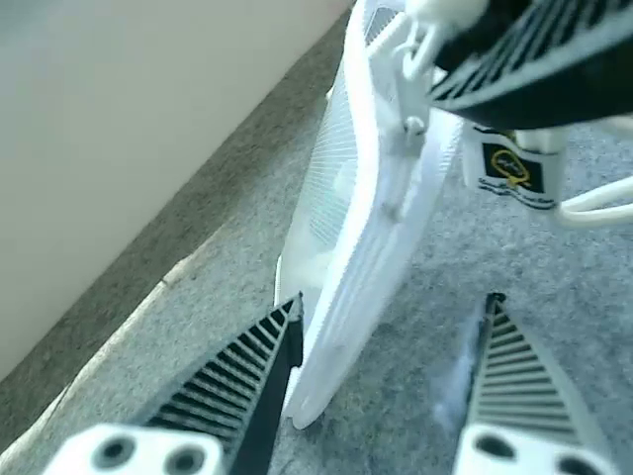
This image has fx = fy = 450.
Between pixel 47,47 and pixel 266,58, the one that comes first in depth is pixel 47,47.
Pixel 192,150 has a depth from the camera of 49 centimeters.
Looking through the camera, pixel 80,263 is about 46 centimeters away.
Pixel 287,427 is at a depth of 27 centimeters.
